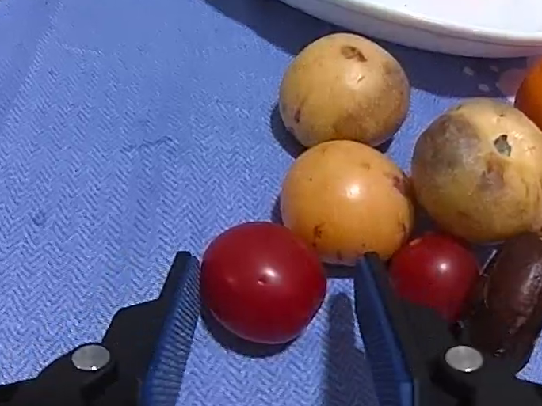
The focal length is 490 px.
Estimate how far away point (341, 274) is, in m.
0.143
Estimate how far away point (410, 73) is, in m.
0.211
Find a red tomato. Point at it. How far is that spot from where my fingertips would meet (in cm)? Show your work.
Where the fingertips would meet: pixel (274, 274), depth ≈ 13.1 cm
Red tomato: pixel (264, 283), depth ≈ 11.1 cm
Ahead = object depth − fingertip depth = 11.1 − 13.1 = -2.0 cm
Right of the fingertips ≈ -0.2 cm
Down from the fingertips ≈ -0.3 cm
Straight-line distance = √(ahead² + right² + down²) = √((-2.0)² + (-0.2)² + (-0.3)²) = 2.0 cm
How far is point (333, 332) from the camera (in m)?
0.129
